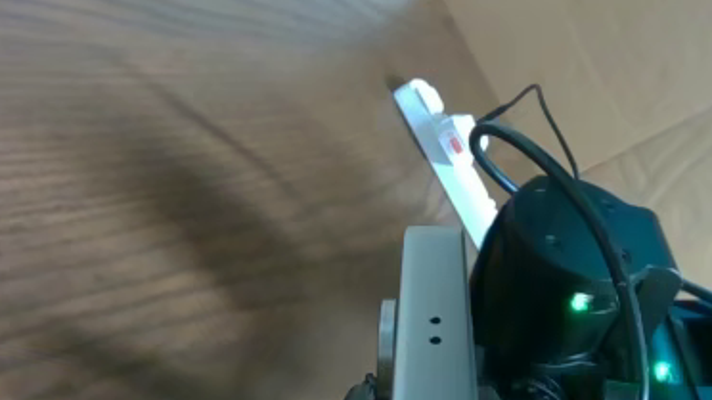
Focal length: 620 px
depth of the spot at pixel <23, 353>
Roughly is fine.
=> roughly 25 centimetres
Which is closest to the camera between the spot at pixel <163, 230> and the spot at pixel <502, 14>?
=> the spot at pixel <163, 230>
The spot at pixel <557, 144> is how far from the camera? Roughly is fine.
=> roughly 101 centimetres
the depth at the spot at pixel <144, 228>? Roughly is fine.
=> roughly 32 centimetres
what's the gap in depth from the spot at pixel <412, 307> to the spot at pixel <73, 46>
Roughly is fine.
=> roughly 25 centimetres
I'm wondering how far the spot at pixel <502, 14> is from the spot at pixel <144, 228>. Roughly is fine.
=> roughly 86 centimetres
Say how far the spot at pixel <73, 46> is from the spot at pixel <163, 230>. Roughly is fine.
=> roughly 11 centimetres
